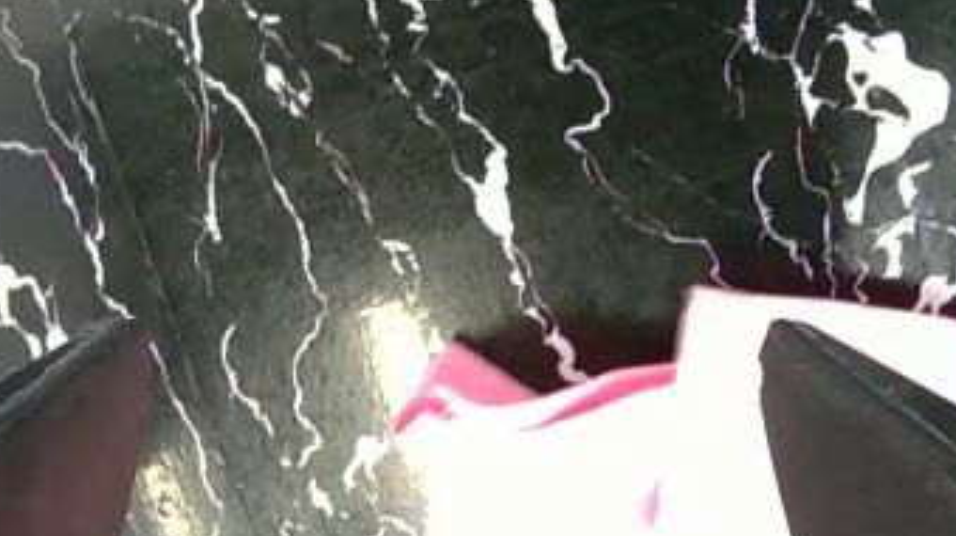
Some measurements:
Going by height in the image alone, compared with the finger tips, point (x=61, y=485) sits lower.
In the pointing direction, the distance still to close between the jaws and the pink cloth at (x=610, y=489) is 65 millimetres.
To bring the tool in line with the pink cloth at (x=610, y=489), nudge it right.
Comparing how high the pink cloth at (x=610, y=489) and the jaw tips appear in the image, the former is lower.
